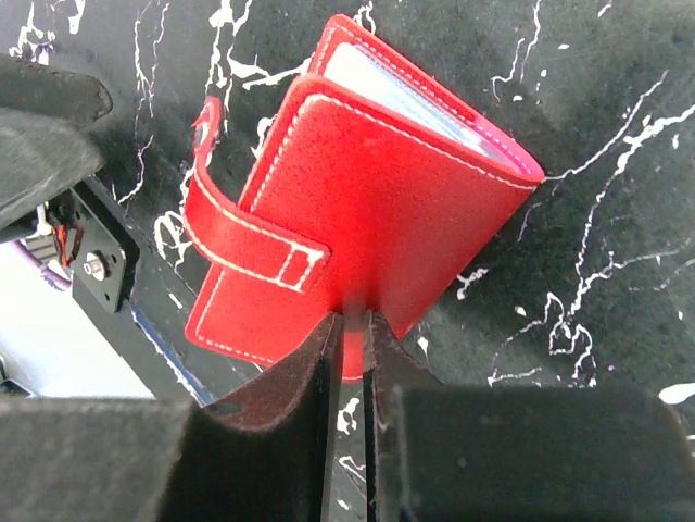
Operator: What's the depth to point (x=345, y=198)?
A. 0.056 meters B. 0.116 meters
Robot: B
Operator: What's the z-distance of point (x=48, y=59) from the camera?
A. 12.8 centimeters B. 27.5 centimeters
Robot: B
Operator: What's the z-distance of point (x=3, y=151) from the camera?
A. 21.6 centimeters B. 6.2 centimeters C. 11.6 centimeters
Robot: C
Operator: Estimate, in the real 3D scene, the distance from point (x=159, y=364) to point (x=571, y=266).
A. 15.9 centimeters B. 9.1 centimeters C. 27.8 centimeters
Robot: C
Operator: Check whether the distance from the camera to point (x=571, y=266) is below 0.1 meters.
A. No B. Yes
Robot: A
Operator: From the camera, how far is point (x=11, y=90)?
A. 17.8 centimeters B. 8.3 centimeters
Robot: A
